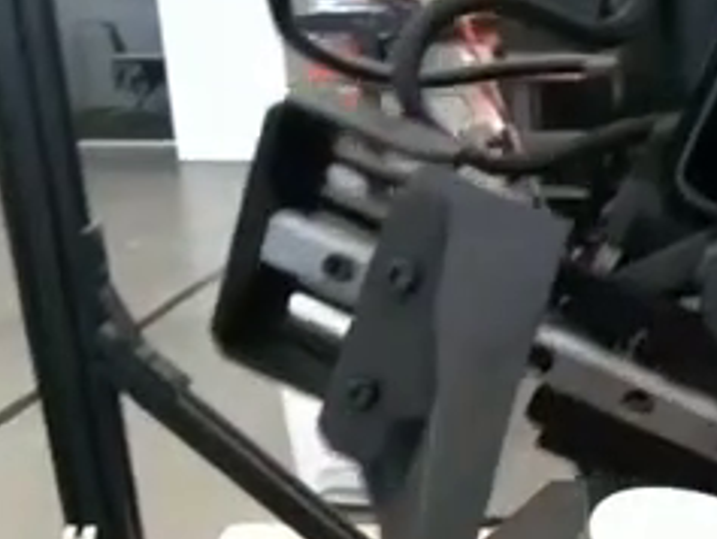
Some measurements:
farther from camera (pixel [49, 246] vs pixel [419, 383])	Pixel [49, 246]
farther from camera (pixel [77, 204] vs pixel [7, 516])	Pixel [7, 516]
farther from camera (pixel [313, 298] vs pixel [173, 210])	Pixel [173, 210]
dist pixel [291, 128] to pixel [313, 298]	36 mm
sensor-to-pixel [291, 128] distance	185 mm
